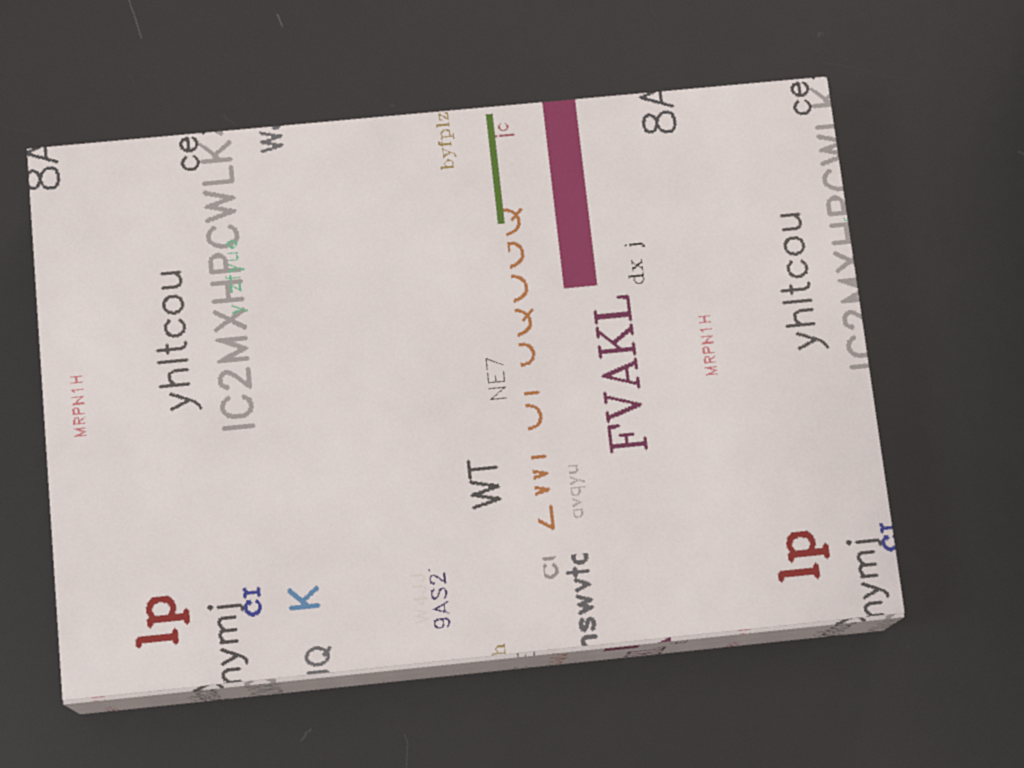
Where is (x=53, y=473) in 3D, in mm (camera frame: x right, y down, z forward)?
(-116, 23, 587)

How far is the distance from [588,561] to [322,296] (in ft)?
0.32

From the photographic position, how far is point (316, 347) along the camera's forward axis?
0.60 m

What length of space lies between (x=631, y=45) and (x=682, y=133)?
0.05 meters

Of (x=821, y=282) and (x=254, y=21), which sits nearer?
(x=821, y=282)

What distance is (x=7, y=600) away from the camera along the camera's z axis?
1.998ft

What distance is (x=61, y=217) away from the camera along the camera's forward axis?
602 mm

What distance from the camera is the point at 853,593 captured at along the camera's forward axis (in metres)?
0.59

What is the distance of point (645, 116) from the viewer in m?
0.61

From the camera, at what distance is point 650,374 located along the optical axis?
0.60 m

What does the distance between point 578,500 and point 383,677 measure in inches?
2.66

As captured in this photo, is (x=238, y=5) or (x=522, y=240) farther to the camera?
(x=238, y=5)

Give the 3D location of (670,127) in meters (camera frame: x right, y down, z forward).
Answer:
(0.042, -0.068, 0.614)

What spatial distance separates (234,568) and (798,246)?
0.17 meters

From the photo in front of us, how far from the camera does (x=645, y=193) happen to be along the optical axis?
60.9 cm

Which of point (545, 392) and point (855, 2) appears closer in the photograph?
point (545, 392)

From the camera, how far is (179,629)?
1.902 feet
